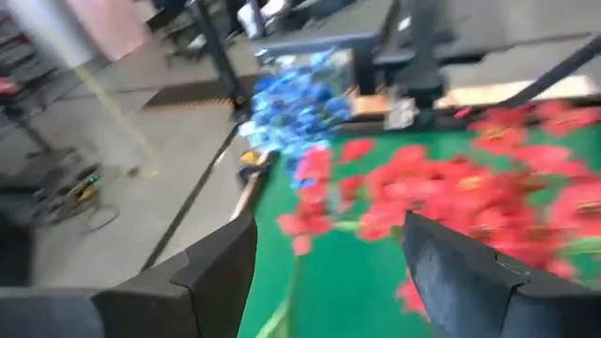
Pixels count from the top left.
1. At what distance from the camera does point (235, 20) appear? Answer in m.
3.94 metres
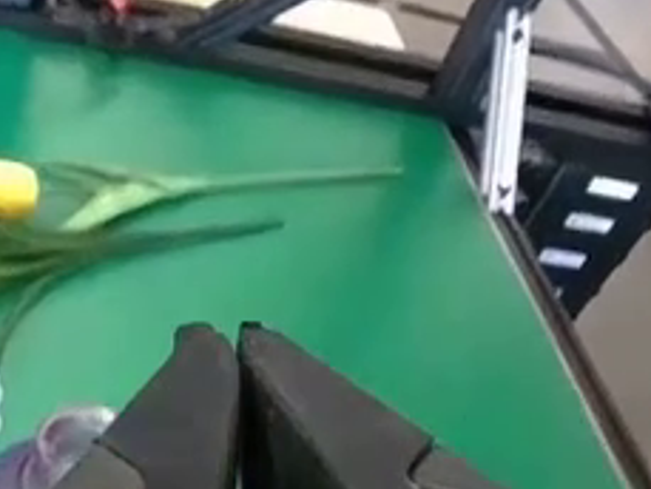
2. At what distance from the camera does point (191, 243) appear? Answer in m.
0.55 metres
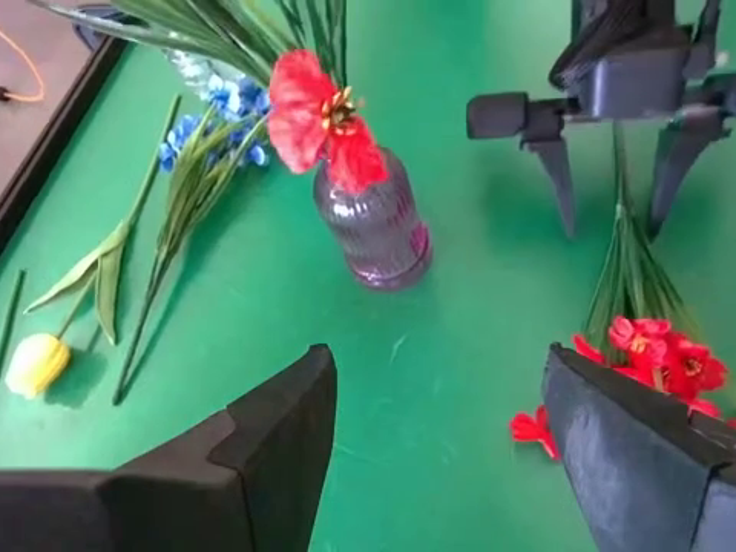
3. At what distance from the camera does point (565, 46) appear? Answer in m.
0.44 metres
